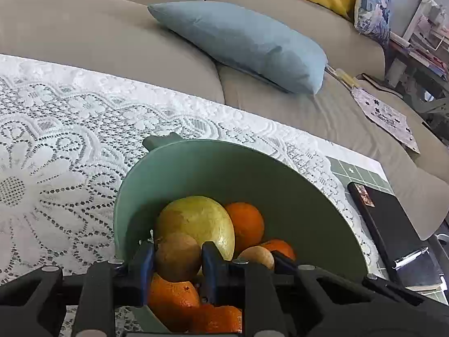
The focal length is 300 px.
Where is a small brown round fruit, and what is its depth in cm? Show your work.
Pixel: (177, 259)
Opposite edges: (178, 232), (178, 282)
Size in pixels = 282 − 232 = 50 px
Physical size ≈ 2.4 cm
Depth = focal length × physical size ÷ size in pixels = 300 × 2.4 ÷ 50 = 14.4 cm
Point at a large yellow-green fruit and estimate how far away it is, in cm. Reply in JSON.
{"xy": [200, 218], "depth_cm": 21.3}
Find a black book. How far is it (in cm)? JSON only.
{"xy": [387, 231], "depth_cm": 38.0}
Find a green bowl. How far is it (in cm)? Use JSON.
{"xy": [244, 170], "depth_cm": 26.7}
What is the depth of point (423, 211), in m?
0.782
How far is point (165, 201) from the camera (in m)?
0.249
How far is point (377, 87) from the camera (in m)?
1.134
